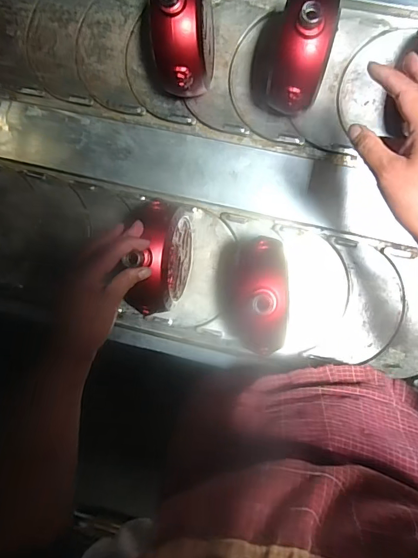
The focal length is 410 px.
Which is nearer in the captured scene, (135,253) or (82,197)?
(135,253)

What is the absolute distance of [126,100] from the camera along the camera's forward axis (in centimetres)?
57.7

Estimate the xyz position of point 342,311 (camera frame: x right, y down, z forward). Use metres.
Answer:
(0.186, 0.046, 0.564)

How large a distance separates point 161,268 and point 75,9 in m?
0.414

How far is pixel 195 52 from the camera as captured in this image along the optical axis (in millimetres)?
454

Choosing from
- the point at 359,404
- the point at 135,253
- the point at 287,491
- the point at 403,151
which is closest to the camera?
the point at 287,491

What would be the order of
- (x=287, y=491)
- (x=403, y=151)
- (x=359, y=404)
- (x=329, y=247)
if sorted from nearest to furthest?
(x=287, y=491), (x=403, y=151), (x=359, y=404), (x=329, y=247)

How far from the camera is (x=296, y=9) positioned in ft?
1.326

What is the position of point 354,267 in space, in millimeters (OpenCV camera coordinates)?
(201, -16, 556)

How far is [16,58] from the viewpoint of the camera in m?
0.602

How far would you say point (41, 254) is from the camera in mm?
619

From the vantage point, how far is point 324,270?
56.3 cm

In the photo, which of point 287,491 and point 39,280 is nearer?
point 287,491

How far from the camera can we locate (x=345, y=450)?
33.4 cm

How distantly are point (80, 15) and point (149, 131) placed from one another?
0.199 meters

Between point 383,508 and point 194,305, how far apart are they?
37.4 centimetres

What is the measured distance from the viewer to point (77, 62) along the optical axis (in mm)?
592

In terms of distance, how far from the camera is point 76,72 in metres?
0.592

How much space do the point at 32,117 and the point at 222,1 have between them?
0.315 meters

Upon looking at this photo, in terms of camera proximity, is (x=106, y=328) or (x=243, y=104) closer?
(x=106, y=328)

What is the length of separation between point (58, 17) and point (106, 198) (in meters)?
0.267

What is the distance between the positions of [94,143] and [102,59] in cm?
12.3

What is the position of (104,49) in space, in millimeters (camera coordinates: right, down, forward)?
(-149, -329, 584)
